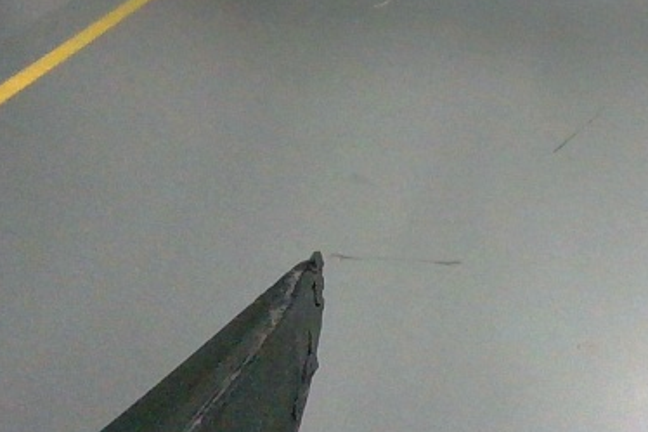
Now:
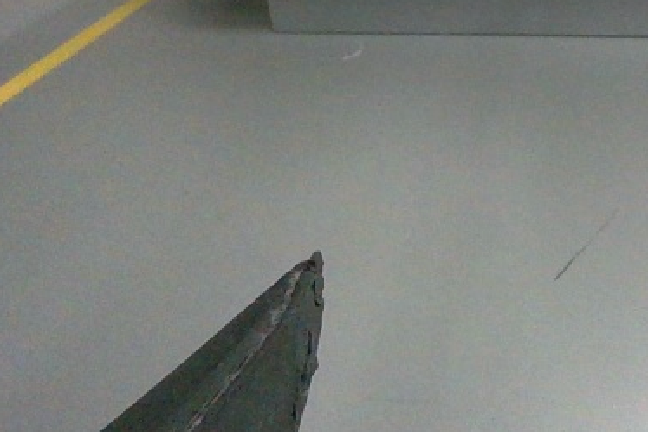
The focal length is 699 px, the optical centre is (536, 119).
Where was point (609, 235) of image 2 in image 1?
[600, 128]
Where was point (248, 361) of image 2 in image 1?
on the gripper
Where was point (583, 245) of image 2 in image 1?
[580, 134]
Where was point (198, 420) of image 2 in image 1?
on the gripper
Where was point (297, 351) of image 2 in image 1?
on the gripper
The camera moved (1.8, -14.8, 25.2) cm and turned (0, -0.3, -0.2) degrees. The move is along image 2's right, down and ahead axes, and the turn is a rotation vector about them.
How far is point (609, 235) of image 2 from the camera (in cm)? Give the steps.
Same point in image 1: (600, 128)
Lens distortion: small
Without the rotation = (600, 128) rotated by (0, 0.3, 0.2) degrees = (604, 128)
Disparity in y = 128 - 235 = -107 px
Pixels from centre = 128 - 119 = 9 px
Depth = (focal length · move down - pixels from centre · move ahead) / disparity = (699 · (-14.8) - 9 · 25.2) / (-107) = (-10345.2 - 226.8) / (-107) = -10572 / (-107) = 98.8 cm
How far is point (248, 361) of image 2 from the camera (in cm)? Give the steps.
Same point in image 1: it moves with the camera, so can't triangulate
Depth ≈ 8.0 cm
